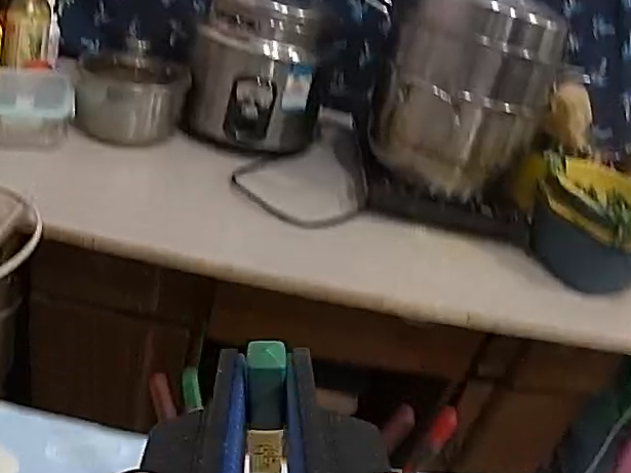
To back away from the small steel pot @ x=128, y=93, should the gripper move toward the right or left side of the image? right
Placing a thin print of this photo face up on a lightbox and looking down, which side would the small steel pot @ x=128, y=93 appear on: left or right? left
